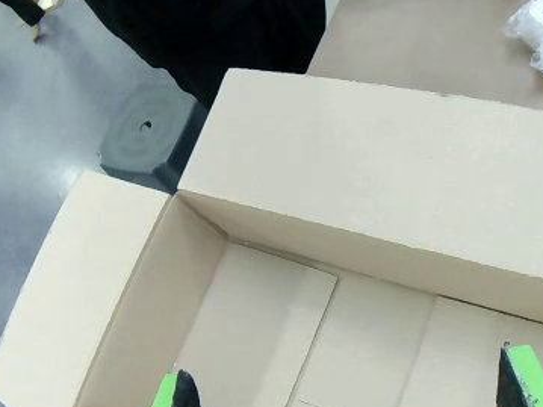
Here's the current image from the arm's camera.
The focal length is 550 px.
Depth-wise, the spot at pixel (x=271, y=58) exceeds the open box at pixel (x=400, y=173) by 18.7 in.
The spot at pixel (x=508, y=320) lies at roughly 16.1 in from the camera.
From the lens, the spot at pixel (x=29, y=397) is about 17.1 in away.
